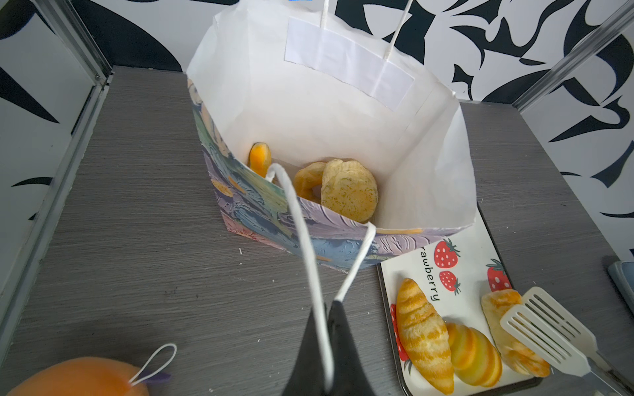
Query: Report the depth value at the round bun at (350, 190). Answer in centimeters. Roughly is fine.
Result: 32
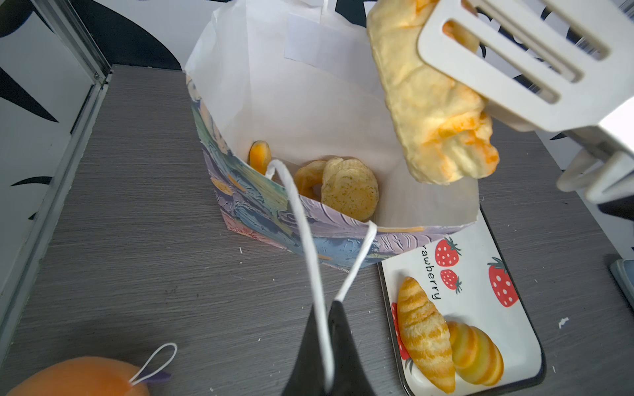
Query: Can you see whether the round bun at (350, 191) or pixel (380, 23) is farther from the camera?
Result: round bun at (350, 191)
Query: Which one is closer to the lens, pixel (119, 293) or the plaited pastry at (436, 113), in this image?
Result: plaited pastry at (436, 113)
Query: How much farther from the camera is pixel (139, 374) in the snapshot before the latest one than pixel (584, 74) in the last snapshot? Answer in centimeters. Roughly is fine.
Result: 14
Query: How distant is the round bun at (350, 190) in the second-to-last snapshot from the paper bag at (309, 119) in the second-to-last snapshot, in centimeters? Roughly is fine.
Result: 11
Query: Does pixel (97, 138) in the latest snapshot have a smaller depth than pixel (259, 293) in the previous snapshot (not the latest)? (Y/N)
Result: N
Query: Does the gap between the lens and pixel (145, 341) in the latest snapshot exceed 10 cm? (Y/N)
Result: Y
